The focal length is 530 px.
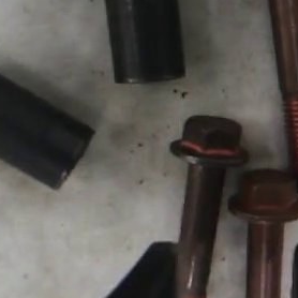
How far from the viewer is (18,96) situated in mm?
133

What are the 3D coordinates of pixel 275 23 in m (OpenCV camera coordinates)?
(0.031, -0.031, 0.128)

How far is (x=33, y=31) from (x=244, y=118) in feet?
0.193

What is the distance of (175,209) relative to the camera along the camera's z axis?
147 millimetres

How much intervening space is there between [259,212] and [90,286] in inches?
2.10

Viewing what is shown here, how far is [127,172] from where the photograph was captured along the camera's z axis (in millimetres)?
146

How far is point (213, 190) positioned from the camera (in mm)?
134

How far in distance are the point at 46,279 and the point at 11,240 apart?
0.014 m

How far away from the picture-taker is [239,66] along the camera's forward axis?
0.138 metres

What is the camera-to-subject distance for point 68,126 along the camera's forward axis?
5.27 inches

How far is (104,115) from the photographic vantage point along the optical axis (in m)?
0.143

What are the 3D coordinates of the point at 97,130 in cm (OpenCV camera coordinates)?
(-1.3, -0.5, 14.4)

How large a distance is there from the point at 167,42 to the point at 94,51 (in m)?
0.023

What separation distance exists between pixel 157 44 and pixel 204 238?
0.051 meters

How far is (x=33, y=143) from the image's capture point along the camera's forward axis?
132mm

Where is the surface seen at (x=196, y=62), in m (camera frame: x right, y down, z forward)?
(0.012, -0.023, 0.139)

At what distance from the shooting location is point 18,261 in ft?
0.501

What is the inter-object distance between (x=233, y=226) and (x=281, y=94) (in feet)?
0.128
